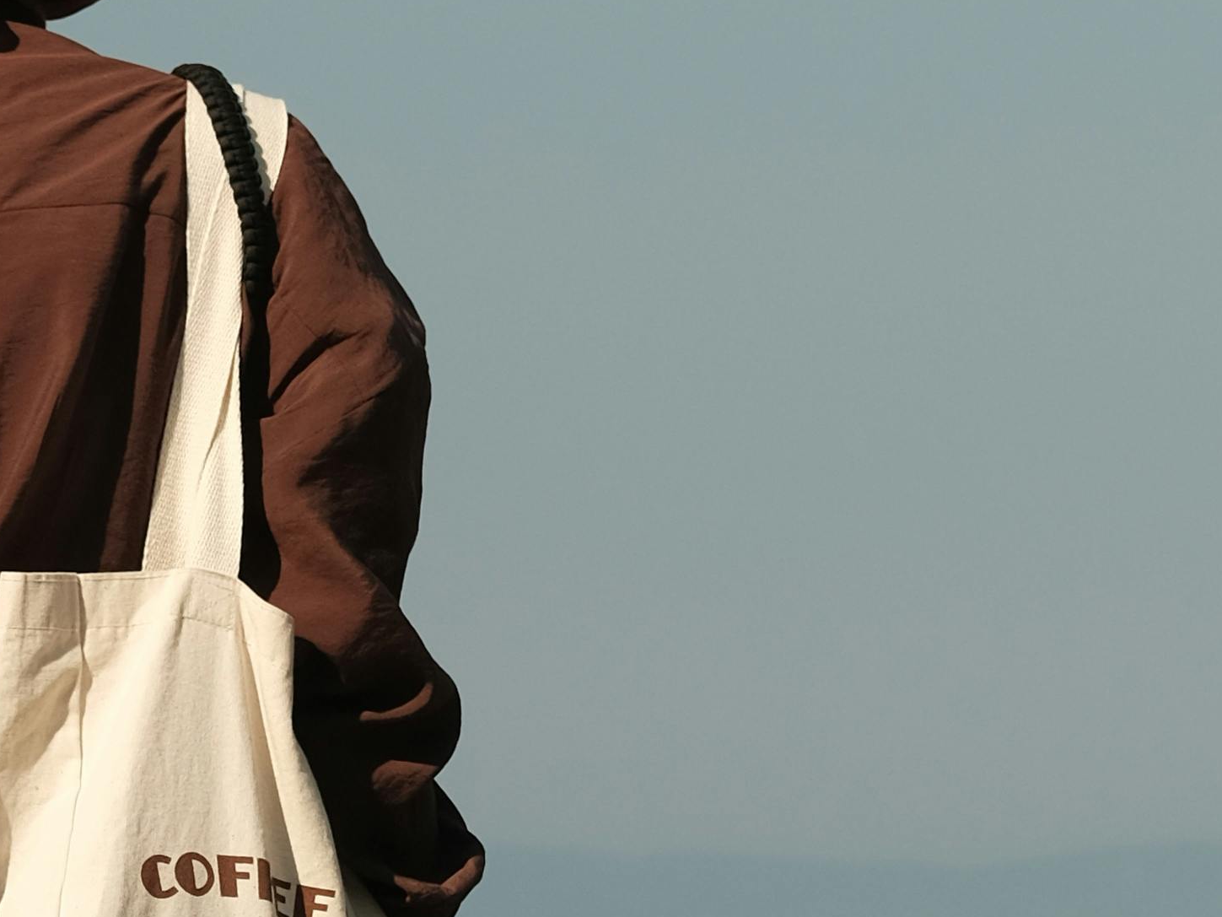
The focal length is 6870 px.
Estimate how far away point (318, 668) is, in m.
3.534
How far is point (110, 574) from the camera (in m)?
3.545
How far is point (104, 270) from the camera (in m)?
3.574
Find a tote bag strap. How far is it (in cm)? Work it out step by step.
Position in the image: (215, 323)
Edge pixels: (194, 566), (230, 81)
Apparent size = √((230 − 194)² + (566 − 81)²) = 486 px
True size ≈ 25.3 cm
Depth = focal length × true size / apparent size = 6870 × 25.3 / 486 = 357.6 cm
